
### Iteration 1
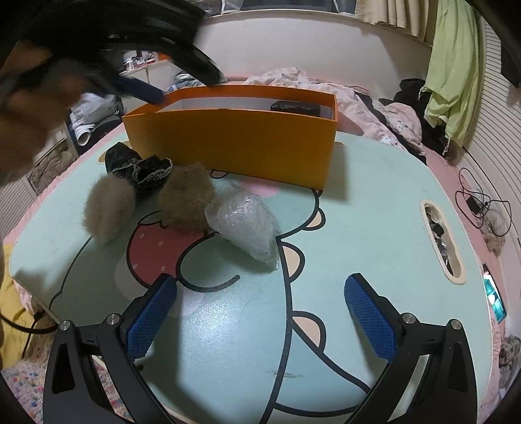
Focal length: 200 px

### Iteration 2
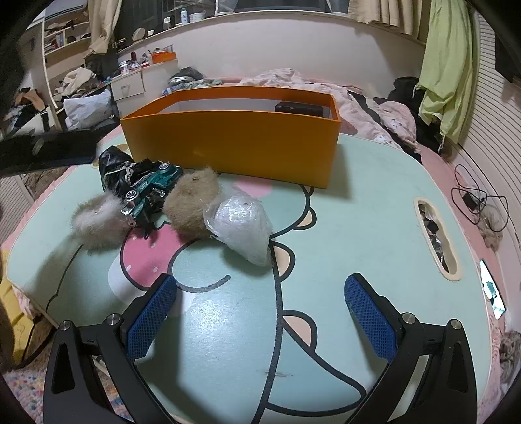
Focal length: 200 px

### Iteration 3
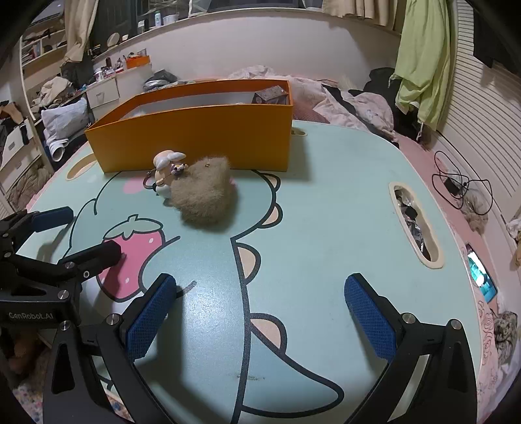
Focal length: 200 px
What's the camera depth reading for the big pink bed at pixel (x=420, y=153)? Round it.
60 cm
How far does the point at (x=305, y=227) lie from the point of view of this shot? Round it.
14 cm
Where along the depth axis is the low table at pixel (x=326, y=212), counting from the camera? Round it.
15 cm
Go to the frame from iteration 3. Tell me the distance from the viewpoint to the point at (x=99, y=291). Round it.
10 cm
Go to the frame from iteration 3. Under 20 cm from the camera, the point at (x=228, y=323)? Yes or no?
yes
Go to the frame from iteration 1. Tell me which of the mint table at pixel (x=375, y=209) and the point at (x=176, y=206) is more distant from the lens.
the mint table at pixel (x=375, y=209)
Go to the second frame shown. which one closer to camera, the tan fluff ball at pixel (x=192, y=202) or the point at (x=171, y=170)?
the tan fluff ball at pixel (x=192, y=202)
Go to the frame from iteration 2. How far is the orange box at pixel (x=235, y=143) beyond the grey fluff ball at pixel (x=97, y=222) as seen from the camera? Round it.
5 cm
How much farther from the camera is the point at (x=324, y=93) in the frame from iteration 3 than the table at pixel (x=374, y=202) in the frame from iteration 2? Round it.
37 cm
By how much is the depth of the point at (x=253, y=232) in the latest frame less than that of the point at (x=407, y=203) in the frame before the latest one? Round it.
2 cm
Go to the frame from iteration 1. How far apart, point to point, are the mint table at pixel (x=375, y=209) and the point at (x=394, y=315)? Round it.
11 cm
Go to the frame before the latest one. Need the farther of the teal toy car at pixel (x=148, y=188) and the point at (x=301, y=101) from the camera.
the point at (x=301, y=101)
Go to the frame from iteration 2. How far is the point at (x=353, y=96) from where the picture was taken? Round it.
60 cm
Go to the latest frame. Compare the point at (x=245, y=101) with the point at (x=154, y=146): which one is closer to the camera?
the point at (x=154, y=146)
